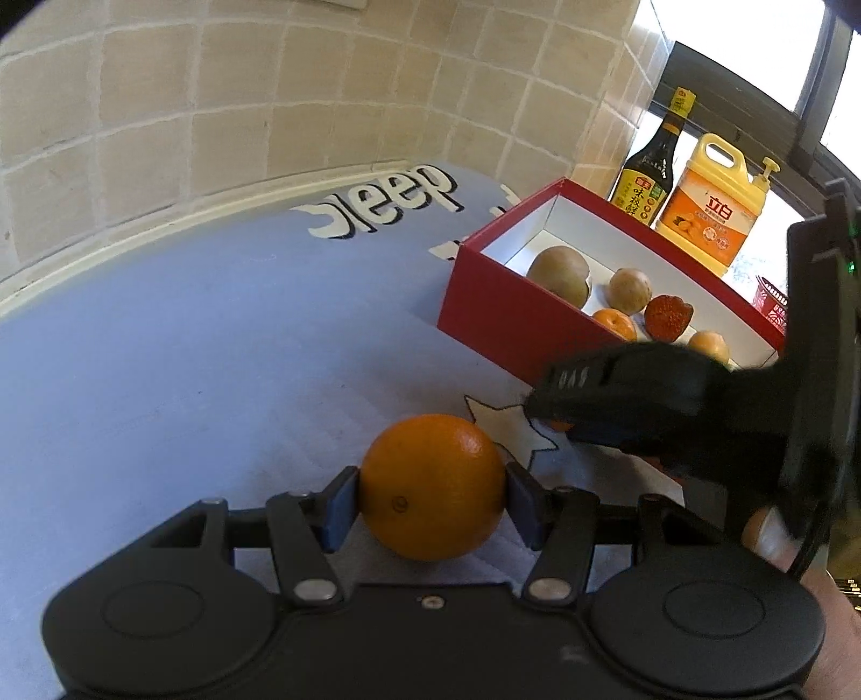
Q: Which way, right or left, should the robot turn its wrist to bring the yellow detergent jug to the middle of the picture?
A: right
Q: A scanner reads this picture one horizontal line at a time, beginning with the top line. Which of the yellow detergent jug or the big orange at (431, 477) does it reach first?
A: the yellow detergent jug
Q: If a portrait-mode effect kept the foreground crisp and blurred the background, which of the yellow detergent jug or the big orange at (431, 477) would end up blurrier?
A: the yellow detergent jug
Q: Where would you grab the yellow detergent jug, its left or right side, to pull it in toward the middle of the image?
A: left
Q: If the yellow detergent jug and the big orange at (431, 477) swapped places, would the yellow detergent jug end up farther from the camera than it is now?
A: no
